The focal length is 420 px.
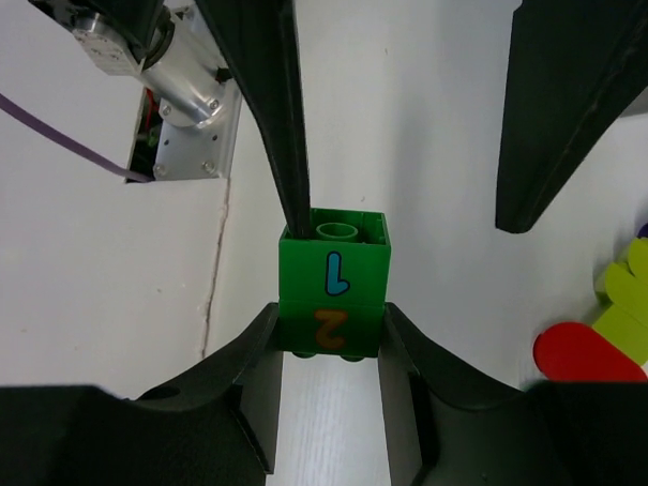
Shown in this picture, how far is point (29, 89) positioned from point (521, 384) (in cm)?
66.0

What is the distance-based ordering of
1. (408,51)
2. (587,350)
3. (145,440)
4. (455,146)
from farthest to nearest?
(408,51) → (455,146) → (587,350) → (145,440)

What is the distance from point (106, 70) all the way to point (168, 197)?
0.12 metres

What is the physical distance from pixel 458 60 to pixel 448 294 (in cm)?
19.1

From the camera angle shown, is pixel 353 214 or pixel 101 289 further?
pixel 101 289

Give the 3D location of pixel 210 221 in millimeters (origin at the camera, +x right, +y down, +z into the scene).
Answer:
(-105, -20, 396)

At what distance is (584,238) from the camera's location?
0.906 ft

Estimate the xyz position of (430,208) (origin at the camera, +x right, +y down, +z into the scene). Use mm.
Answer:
(82, -27, 322)

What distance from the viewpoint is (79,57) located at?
0.54 m

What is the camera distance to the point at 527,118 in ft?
0.35

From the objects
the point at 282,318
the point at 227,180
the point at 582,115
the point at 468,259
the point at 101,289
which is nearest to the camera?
the point at 582,115

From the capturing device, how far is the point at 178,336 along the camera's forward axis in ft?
1.25

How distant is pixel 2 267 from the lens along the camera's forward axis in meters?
0.50

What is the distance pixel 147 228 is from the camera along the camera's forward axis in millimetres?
423

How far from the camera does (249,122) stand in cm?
40.8

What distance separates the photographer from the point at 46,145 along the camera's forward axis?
1.704ft

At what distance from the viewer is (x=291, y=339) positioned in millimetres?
133

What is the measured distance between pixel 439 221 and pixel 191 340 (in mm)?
237

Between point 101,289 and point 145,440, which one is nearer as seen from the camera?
point 145,440

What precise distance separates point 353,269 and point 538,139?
0.194 ft

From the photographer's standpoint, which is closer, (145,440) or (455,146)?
(145,440)

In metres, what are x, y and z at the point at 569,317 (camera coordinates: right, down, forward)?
(0.162, 0.049, 0.269)

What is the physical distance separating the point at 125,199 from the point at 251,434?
1.368ft
